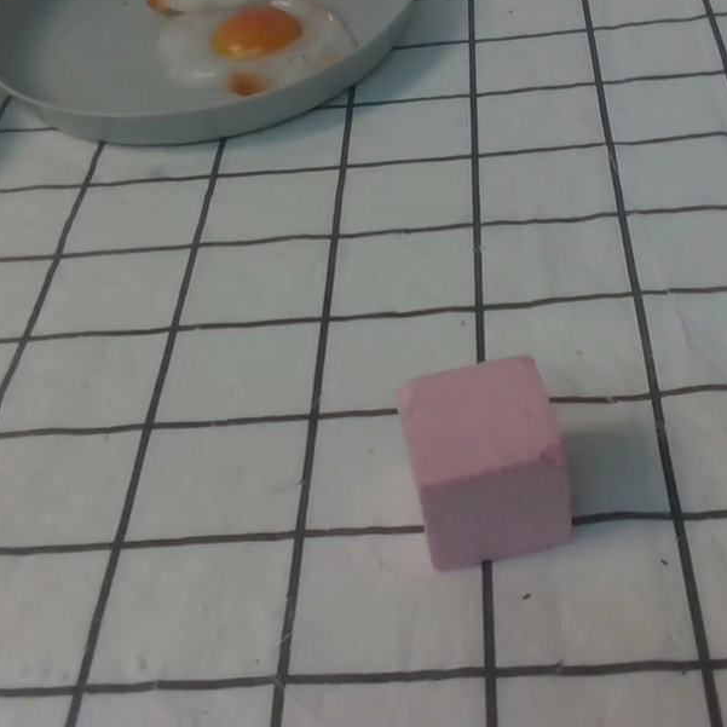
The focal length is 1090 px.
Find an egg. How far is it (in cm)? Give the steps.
Position in the image: (242, 51)
Endpoints: (164, 66), (344, 26)
Apparent size = √((344 − 164)² + (66 − 26)²) = 184 px
Actual size ≈ 7.5 cm
Distance from the camera = focal length × actual size / apparent size = 1090 × 7.5 / 184 = 44.4 cm
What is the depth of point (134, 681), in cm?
25.4
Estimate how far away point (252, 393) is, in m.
0.317
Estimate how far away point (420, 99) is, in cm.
42.1
